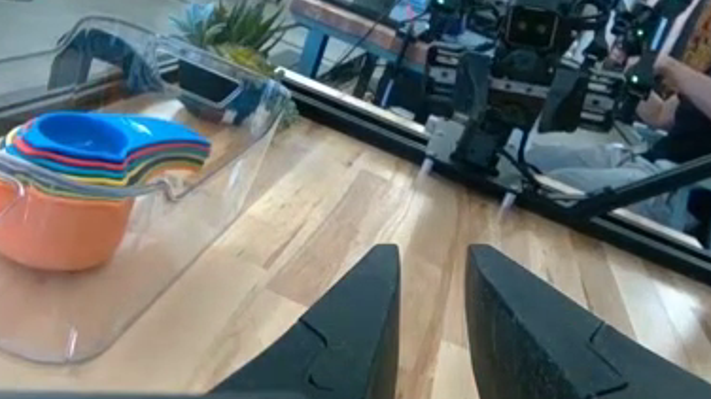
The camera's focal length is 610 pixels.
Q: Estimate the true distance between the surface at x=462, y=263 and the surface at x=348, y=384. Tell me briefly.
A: approx 51.1 centimeters
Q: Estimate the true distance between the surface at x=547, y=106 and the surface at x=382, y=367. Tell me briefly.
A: approx 50.9 centimeters
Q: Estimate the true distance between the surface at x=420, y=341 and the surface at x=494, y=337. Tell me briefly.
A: approx 35.4 centimeters
